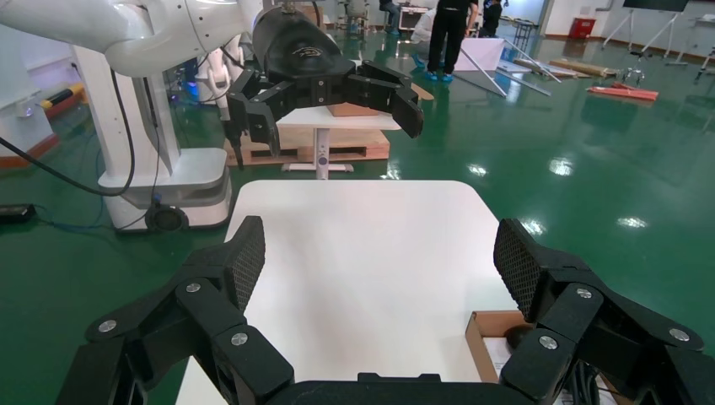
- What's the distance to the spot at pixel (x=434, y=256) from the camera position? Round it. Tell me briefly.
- Roughly 0.69 meters from the viewpoint.
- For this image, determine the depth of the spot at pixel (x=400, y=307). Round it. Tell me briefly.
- Roughly 0.59 meters from the viewpoint.
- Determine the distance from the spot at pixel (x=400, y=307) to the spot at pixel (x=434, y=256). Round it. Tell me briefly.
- 0.14 meters or so.
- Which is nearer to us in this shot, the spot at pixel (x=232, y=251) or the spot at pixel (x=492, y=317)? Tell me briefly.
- The spot at pixel (x=232, y=251).
